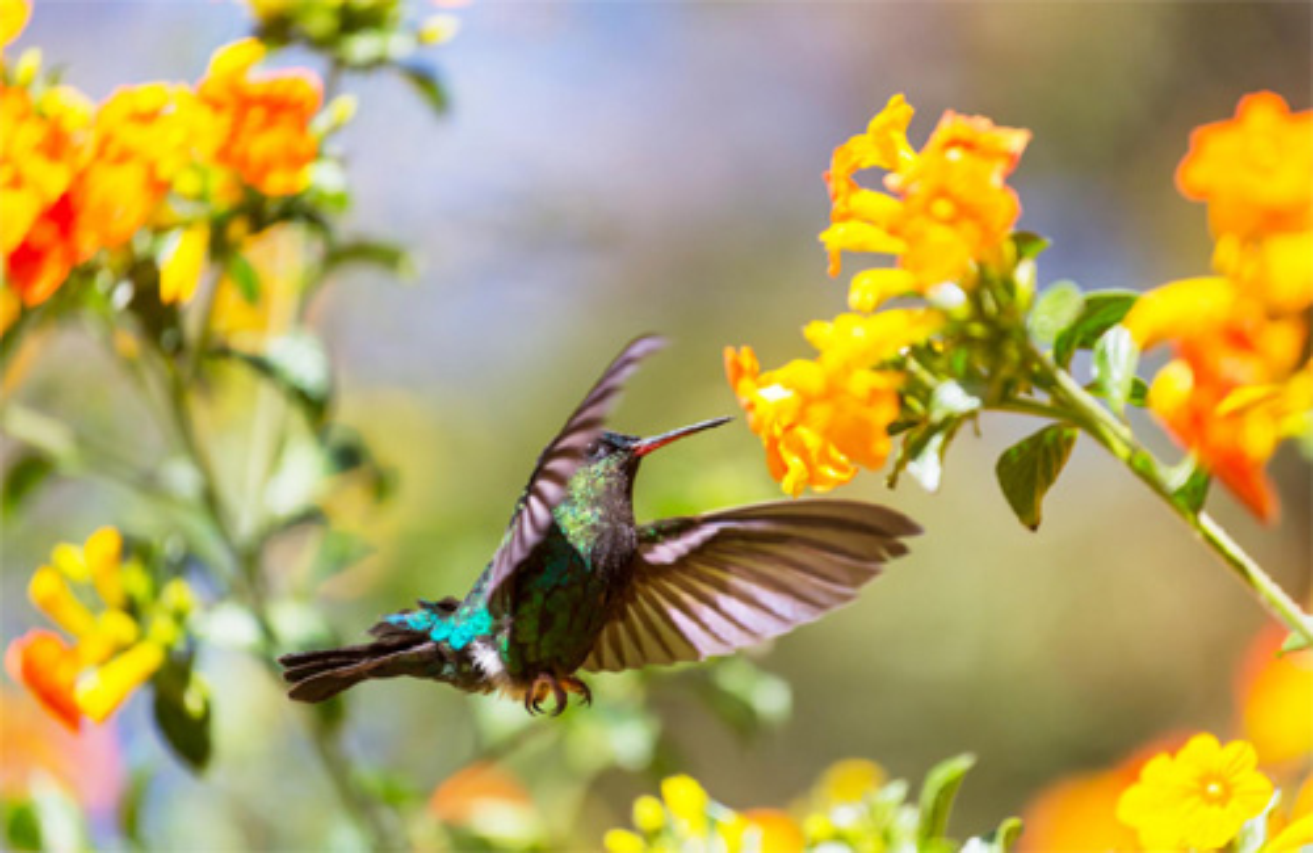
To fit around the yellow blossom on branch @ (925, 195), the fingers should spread 2.9 centimetres.
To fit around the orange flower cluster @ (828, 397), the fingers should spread 3.2 centimetres.
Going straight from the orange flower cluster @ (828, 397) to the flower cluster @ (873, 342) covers 1.1 centimetres.
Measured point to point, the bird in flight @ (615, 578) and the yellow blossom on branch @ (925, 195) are 7.9 centimetres apart.
